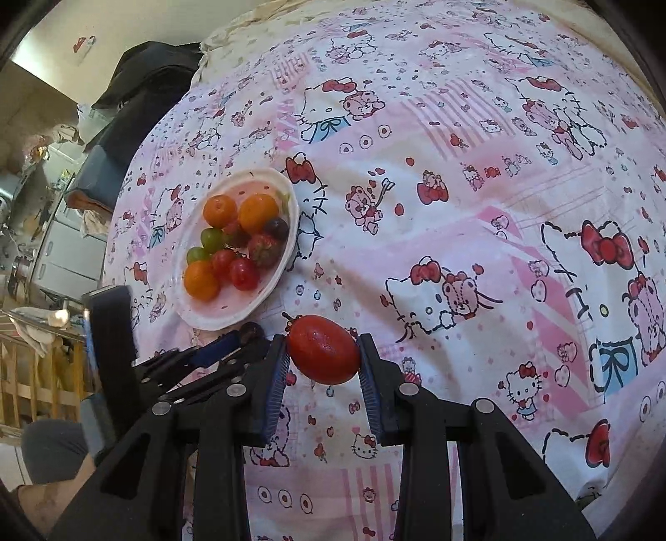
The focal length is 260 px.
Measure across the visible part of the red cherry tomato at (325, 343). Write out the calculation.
True size: about 2.7 cm
Endpoints: (310, 379), (335, 323)
Size in pixels = sqrt((335 - 310)^2 + (379 - 323)^2) = 61 px
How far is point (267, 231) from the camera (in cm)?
24.3
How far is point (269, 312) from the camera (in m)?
0.232
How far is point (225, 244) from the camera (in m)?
0.298
